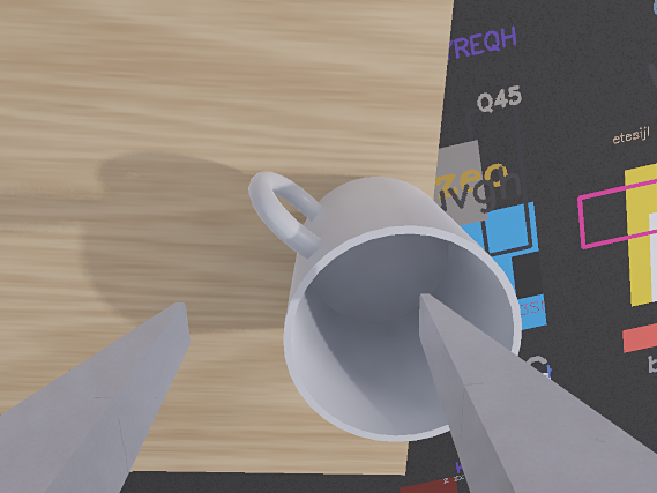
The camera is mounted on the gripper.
what is distance of the mug seen at column 376, row 299 to the camera 302 mm
Is the distance from the camera to the spot at pixel column 620, row 54 smaller than the distance from the camera to the spot at pixel column 494, row 327? Reply YES or NO. NO
Find the distance between the spot at pixel column 633, row 132 and the camera. 278 mm
If I'm looking through this camera, how far away is the spot at pixel column 495, row 209? 291 mm
